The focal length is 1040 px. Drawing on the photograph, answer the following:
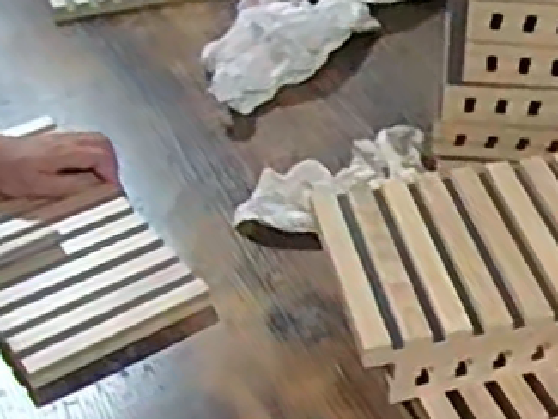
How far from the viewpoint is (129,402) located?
94.1 centimetres

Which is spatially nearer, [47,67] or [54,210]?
[54,210]

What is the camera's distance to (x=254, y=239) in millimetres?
1092

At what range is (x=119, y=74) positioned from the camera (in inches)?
50.86

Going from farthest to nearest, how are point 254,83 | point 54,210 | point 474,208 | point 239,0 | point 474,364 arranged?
point 239,0 > point 254,83 > point 54,210 > point 474,208 > point 474,364

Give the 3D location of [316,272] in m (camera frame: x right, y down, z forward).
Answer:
(0.039, 0.065, 1.074)

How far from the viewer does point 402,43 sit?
1410mm

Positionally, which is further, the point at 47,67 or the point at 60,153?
the point at 47,67

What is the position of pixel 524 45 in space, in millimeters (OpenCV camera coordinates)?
(231, -154, 967)

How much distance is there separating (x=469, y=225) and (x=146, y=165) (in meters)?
0.406

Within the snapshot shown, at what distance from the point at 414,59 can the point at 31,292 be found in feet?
2.035

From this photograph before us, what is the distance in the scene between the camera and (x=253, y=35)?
1307 millimetres

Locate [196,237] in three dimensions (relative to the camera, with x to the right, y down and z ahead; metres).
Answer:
(-0.085, 0.029, 1.088)

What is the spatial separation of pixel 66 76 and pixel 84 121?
65mm

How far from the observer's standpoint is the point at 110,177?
1.150m

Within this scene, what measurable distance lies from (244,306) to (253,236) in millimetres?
111

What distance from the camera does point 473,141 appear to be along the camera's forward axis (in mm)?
1057

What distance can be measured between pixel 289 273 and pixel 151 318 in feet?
0.506

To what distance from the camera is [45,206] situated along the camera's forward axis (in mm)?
1097

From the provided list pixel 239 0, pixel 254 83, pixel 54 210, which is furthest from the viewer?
pixel 239 0

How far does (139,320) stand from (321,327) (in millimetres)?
173

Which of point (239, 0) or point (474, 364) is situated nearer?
point (474, 364)

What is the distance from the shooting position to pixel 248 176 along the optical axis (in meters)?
1.164
